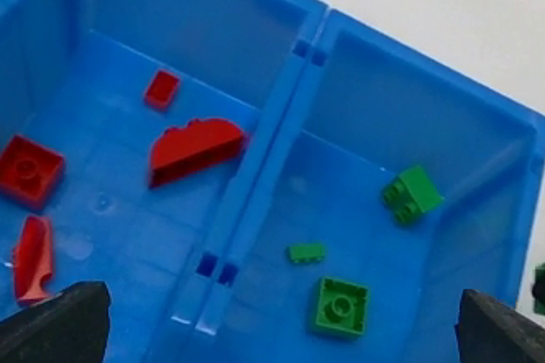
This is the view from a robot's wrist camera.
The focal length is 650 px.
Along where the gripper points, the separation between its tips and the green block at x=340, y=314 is 131 millimetres.
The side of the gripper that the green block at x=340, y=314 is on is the right.
